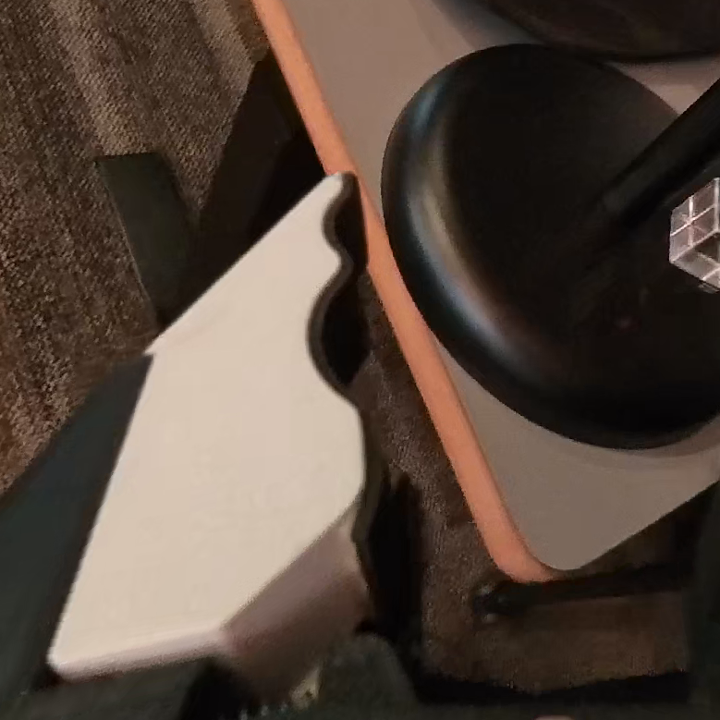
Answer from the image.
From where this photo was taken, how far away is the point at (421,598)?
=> ~102.7cm
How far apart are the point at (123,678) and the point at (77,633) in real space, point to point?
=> ~0.6cm
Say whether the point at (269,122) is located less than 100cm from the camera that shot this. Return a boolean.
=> True
